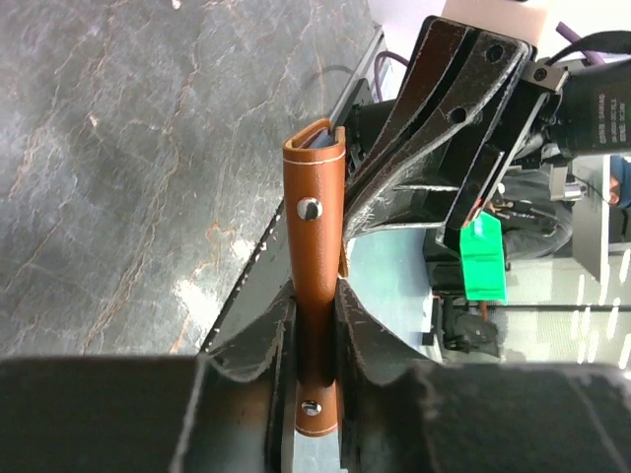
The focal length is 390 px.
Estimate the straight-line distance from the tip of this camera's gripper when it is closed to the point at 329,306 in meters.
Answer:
0.029

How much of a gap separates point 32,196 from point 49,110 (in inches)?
1.40

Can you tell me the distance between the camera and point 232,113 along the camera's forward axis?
0.261 m

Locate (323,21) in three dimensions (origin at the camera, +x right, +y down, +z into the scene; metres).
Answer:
(0.003, -0.241, 0.428)

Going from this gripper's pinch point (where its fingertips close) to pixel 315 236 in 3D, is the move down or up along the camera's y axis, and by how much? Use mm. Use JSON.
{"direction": "up", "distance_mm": 20}

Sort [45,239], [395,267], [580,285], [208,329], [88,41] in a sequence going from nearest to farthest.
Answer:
1. [45,239]
2. [88,41]
3. [208,329]
4. [395,267]
5. [580,285]

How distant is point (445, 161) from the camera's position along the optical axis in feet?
0.706

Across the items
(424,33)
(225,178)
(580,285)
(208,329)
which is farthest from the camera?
(580,285)

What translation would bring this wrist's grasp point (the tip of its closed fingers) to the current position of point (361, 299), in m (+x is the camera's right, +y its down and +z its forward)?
(0.050, 0.055, 0.318)

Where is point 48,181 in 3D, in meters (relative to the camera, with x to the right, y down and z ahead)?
(-0.107, -0.022, 0.149)

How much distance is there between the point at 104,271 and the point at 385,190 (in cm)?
13.2

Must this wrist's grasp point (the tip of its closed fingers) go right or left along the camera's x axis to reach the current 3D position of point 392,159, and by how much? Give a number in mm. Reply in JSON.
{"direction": "right", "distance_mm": 36}

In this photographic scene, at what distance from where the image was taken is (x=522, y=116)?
20.5 centimetres

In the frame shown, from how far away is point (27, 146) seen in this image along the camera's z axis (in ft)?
0.469

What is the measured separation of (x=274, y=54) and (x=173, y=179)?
170 mm

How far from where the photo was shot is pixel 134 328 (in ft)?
0.590

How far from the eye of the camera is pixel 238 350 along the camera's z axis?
0.081m

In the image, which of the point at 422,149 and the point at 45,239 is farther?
the point at 422,149

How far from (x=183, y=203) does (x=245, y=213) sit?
58 mm

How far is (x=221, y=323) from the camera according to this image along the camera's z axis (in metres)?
0.236

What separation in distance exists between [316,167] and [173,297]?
140 mm

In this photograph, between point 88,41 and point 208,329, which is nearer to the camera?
point 88,41

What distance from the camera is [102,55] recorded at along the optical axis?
17.4cm

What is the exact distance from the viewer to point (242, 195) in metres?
0.265

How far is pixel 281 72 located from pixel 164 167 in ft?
0.559

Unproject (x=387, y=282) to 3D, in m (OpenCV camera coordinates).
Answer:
(0.100, 0.067, 0.580)

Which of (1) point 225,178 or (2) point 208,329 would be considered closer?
(2) point 208,329
